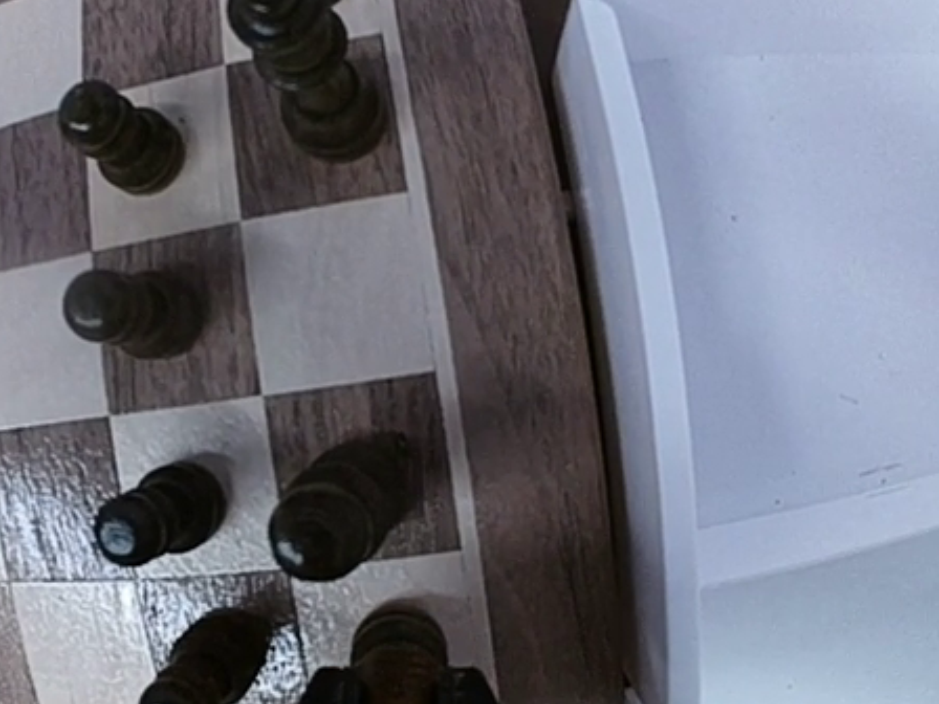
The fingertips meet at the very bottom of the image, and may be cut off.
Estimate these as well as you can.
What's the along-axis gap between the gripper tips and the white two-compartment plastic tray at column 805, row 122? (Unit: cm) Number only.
8

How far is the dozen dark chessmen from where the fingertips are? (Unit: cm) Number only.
4

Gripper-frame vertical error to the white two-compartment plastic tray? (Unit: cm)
7 up

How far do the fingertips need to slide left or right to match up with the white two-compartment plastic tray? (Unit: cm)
9 to the right

